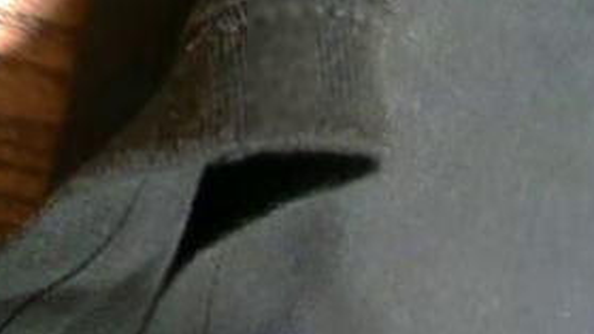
[request] What's the length of the vector from point (475, 145) to point (484, 37)? In centimeters, please.
[reply] 3.0 centimeters
[request] Which is further into the scene, point (552, 301) or point (499, 79)?
[reply] Point (552, 301)
[request] Camera distance of point (475, 145)? In centimeters, please.
[reply] 19.8 centimeters
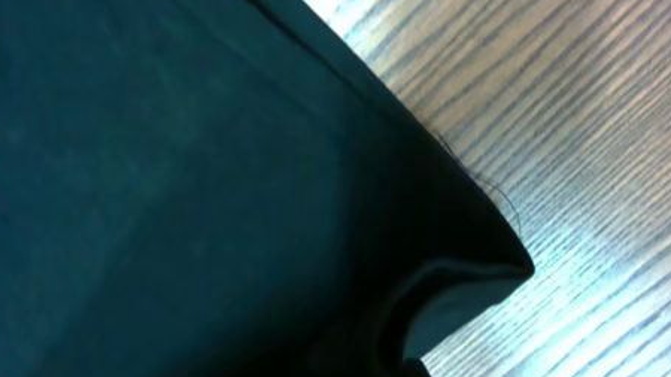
[request] What's the length of the vector from point (462, 245) to point (433, 27)? In centimeters, please.
[reply] 8.4 centimeters
[request] Camera distance of point (480, 152)? In centimeters, please.
[reply] 18.1 centimeters
